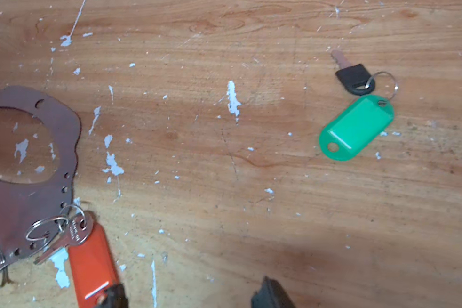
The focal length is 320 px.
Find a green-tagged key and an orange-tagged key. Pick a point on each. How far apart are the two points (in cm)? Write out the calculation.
Green-tagged key: at (356, 129), depth ≈ 18.1 cm
Orange-tagged key: at (91, 264), depth ≈ 17.5 cm
Difference in the image plane ≈ 16.5 cm
Depth difference = 18.1 - 17.5 = 0.6 cm
Distance = sqrt(difference in the image plane^2 + depth difference^2) = sqrt(16.5^2 + 0.6^2) = 16.5 cm
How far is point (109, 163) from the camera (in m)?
0.21
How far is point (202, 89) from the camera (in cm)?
22.8
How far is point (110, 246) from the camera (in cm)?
18.1
